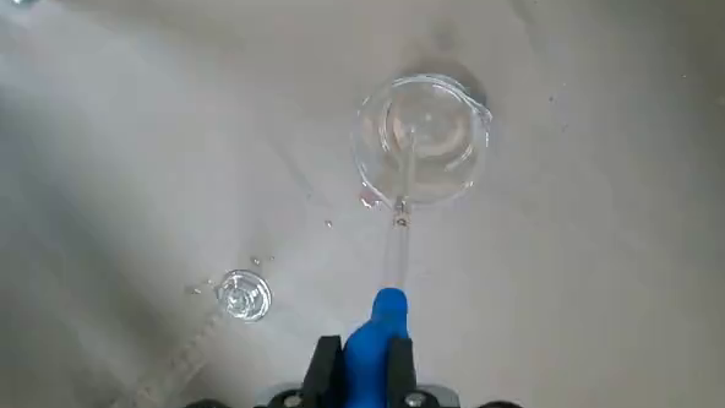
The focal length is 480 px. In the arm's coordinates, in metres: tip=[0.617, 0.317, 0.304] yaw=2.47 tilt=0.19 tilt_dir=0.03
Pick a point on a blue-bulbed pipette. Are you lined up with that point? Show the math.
Blue-bulbed pipette: at (365, 376)
Spot straight below the gripper: (367, 359)
Gap right in the image ≈ 0.003 m
Gap up in the image ≈ 0.005 m, ignoring height (the point only appears below the landing spot because of the viewpoint)
Image right, in the arm's axes = (cos(yaw), sin(yaw)) = (cos(2.47), sin(2.47)) = (-0.783, 0.622)
Image up, in the arm's axes = (-sin(yaw), cos(yaw)) = (-0.622, -0.783)
Move = gap right × image right + gap up × image up = 0.003 × (-0.783, 0.622) + 0.005 × (-0.622, -0.783) = (-0.005, -0.002) m
Goal = tip + move = (0.617, 0.317) + (-0.005, -0.002) = (0.612, 0.315) m
Length of the move = √((-0.005)² + (-0.002)²) = 0.005 m
Lined up (within 0.02 m)? 0.005 < 0.02, so yes
